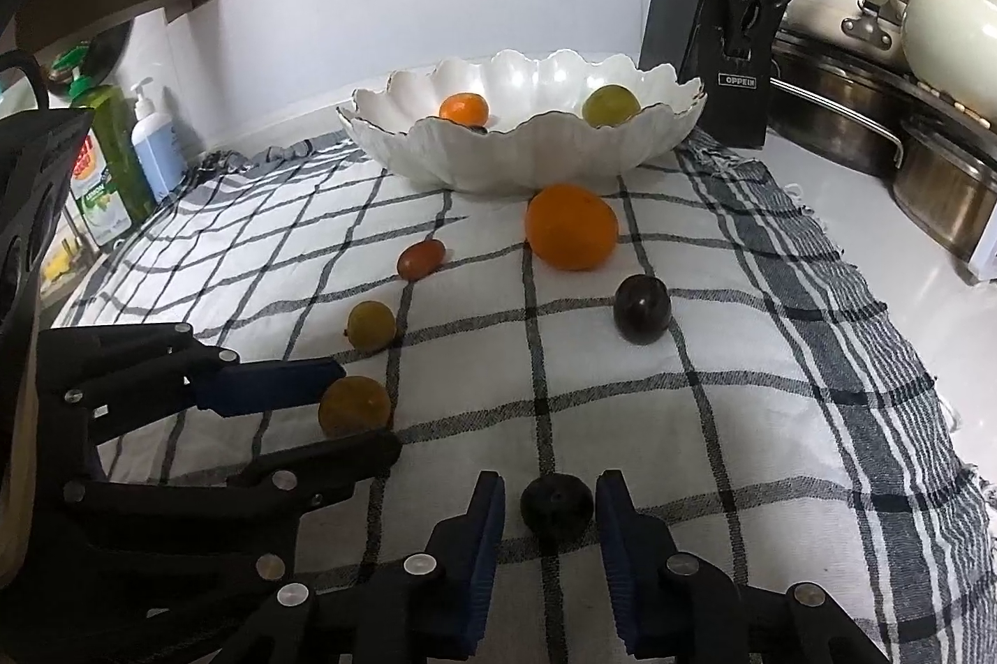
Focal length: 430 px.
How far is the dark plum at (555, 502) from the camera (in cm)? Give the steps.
True size ≈ 2.3 cm
Opposite edges: (540, 477), (578, 541)
Apparent size = √((578 - 540)² + (541 - 477)²) = 74 px
Depth = focal length · true size / apparent size = 430 · 2.3 / 74 = 13.4 cm
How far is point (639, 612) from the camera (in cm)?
6.8
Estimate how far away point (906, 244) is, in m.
0.251
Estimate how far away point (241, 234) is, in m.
0.274
